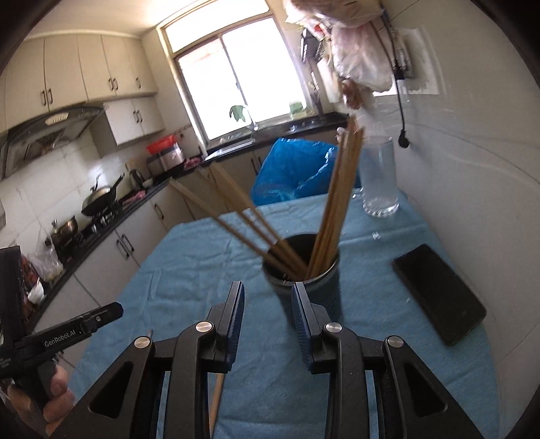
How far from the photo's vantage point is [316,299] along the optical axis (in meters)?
0.188

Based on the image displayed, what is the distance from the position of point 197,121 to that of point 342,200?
220.0cm

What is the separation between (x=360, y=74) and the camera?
418mm

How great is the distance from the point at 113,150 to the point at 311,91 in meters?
1.796

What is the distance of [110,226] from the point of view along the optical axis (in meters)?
0.958

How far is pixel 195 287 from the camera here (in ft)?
1.224

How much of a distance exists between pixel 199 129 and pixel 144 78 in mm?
890

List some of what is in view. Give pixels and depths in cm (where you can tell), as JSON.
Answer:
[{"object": "holder", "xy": [325, 293], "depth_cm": 18.9}, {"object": "chopsticks", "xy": [338, 202], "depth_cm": 19.1}, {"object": "clear glass vase", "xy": [380, 175]}, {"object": "black phone", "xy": [439, 293], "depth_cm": 18.8}]

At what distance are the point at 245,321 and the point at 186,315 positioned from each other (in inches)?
4.56

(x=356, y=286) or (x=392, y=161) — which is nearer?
(x=356, y=286)

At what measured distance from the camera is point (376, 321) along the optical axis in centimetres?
20.9

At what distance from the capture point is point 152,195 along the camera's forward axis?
4.346ft

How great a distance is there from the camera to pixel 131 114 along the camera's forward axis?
1.360 m

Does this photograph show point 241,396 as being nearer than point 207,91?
Yes

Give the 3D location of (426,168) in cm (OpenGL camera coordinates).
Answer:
(43.1, 17.5, -41.0)

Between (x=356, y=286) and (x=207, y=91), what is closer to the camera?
(x=356, y=286)

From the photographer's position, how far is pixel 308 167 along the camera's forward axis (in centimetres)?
75.6

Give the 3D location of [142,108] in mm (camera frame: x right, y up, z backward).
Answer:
(-1218, 1234, -1497)
